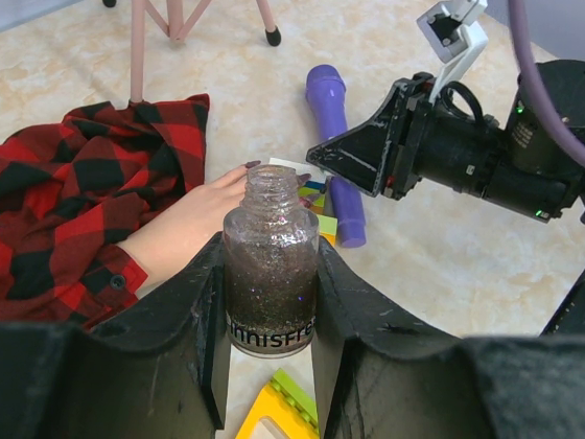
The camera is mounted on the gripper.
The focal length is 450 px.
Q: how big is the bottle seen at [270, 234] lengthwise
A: At its longest, the bottle seen at [270, 234] measures roughly 4.8 cm.
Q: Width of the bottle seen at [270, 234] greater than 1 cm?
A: Yep.
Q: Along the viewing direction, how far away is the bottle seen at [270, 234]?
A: The distance between the camera and the bottle seen at [270, 234] comes out to 10.4 cm.
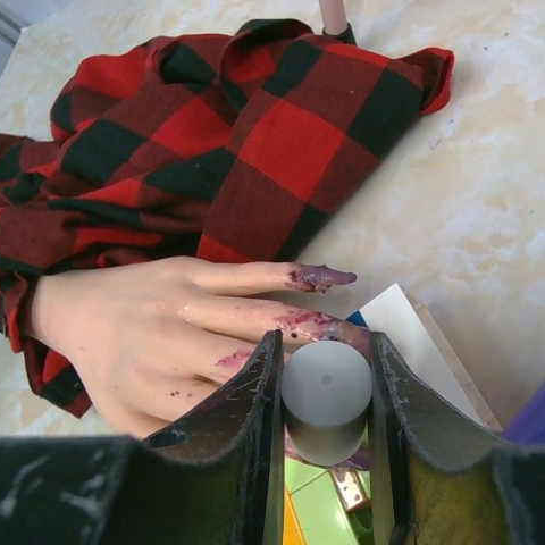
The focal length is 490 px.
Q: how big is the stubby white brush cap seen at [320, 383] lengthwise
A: At its longest, the stubby white brush cap seen at [320, 383] measures roughly 3.0 cm.
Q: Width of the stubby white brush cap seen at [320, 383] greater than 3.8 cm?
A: Nope.
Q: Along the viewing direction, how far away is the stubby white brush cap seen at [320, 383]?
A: The distance between the camera and the stubby white brush cap seen at [320, 383] comes out to 10.3 cm.
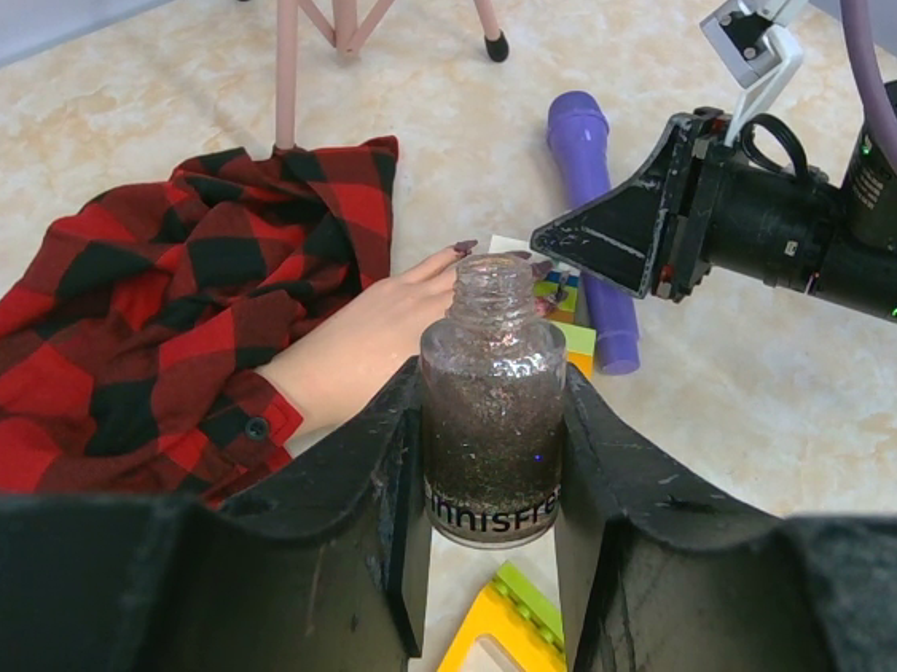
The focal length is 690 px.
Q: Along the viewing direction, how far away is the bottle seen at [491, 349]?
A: The distance between the camera and the bottle seen at [491, 349] comes out to 10.2 cm.
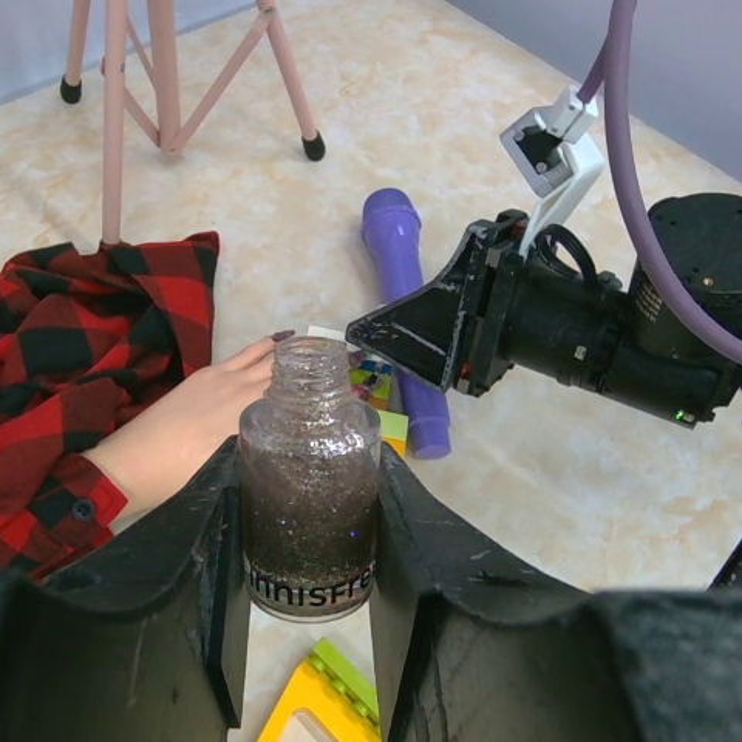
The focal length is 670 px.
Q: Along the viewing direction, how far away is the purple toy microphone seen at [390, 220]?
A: The distance between the camera and the purple toy microphone seen at [390, 220] comes out to 53.4 cm.
